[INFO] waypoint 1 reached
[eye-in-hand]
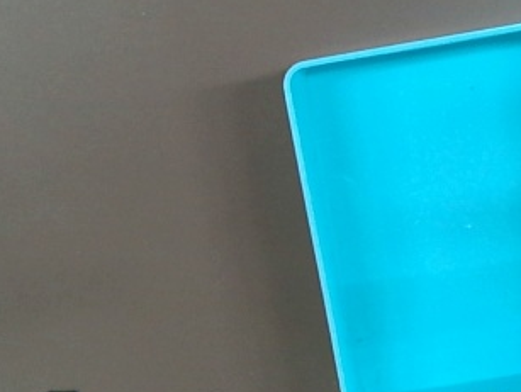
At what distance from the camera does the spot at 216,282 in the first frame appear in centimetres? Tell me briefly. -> Roughly 56 cm.
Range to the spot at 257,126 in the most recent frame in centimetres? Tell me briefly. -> Roughly 52 cm.
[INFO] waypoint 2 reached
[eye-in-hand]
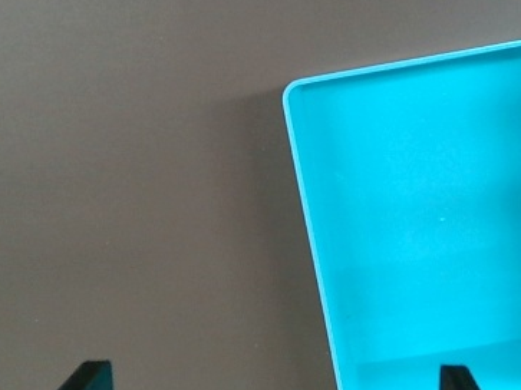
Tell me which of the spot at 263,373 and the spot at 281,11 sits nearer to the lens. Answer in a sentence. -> The spot at 281,11 is closest.
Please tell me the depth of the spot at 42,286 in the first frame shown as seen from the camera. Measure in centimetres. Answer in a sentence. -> The camera is 57 cm from the spot at 42,286 in the first frame shown.
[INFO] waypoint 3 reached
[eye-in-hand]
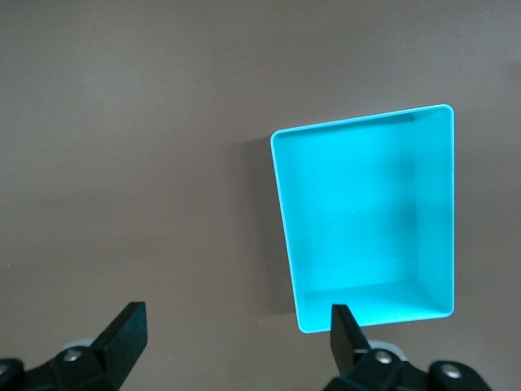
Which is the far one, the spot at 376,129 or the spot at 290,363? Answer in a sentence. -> I think the spot at 290,363.
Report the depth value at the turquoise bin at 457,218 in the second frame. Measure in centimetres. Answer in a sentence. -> The camera is 52 cm from the turquoise bin at 457,218 in the second frame.
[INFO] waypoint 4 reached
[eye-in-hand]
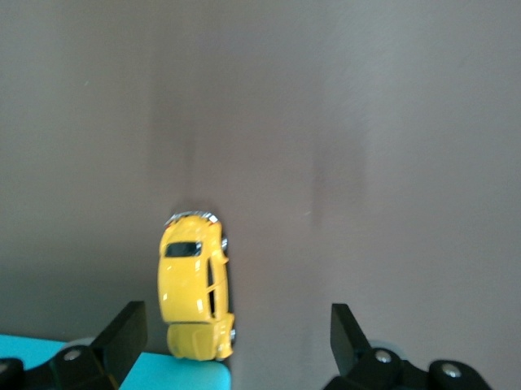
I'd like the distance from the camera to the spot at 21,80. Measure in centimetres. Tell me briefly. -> About 26 cm from the camera.
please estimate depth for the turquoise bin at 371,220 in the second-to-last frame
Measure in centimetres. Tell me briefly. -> Maybe 55 cm.
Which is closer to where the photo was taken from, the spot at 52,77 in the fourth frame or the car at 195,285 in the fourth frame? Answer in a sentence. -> The car at 195,285 in the fourth frame is closer to the camera.
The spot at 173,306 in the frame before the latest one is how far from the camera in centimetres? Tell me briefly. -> Close to 61 cm.
